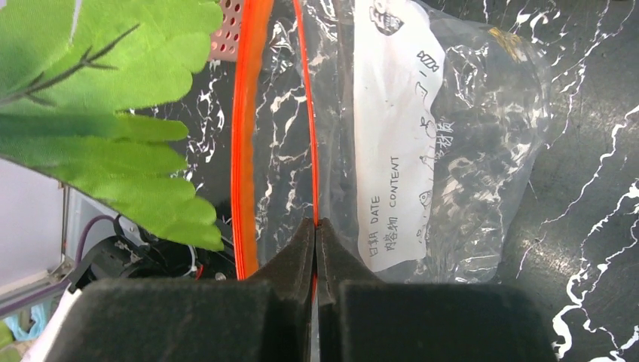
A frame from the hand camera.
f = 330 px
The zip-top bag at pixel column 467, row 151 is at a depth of 293 mm.
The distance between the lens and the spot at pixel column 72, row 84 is 109 mm.
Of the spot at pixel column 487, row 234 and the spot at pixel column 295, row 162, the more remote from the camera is the spot at pixel column 295, row 162.
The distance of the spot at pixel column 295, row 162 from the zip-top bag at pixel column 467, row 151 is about 192 mm.
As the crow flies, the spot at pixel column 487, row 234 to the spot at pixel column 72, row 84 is 332 mm.
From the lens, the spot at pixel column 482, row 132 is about 285 mm away.
